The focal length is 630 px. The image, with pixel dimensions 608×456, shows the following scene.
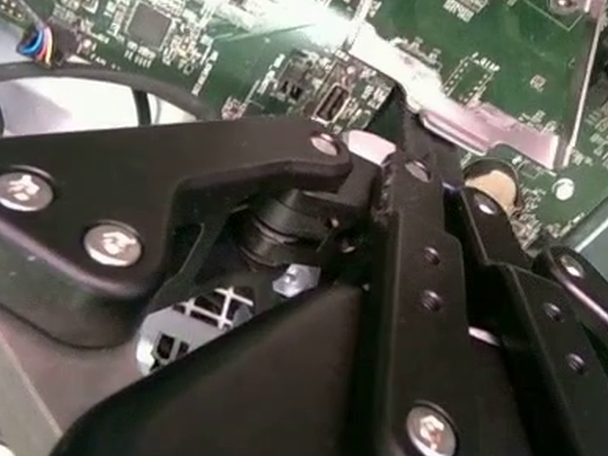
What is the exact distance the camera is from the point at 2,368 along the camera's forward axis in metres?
0.070

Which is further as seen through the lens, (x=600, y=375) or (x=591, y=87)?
(x=591, y=87)

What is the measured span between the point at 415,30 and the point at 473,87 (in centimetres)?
2.7

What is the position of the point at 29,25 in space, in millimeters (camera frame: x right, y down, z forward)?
(-78, -58, 182)

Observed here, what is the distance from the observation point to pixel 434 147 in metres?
0.143

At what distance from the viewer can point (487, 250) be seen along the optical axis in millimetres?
113

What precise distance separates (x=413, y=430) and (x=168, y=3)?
0.157 m

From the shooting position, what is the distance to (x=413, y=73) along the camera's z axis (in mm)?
185

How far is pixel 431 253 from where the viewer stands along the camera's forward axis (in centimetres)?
9.4

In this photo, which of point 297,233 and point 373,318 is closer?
point 373,318

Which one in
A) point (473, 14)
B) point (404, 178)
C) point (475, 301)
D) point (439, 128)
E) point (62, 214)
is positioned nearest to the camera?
point (62, 214)

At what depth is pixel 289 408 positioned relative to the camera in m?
0.068

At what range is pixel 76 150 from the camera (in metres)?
0.082

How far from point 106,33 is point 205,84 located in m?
0.033

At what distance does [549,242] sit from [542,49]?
74 mm

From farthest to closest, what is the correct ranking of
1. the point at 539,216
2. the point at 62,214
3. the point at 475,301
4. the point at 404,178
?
1. the point at 539,216
2. the point at 404,178
3. the point at 475,301
4. the point at 62,214

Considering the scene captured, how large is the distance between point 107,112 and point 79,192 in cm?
16.1

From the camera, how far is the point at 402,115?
5.80 inches

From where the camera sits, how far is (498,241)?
0.120m

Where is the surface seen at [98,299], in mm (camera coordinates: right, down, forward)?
(-21, 7, 68)

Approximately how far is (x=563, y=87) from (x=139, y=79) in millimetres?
133

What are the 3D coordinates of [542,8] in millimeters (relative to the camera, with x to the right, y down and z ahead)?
(70, -64, 172)

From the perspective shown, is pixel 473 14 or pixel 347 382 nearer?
pixel 347 382
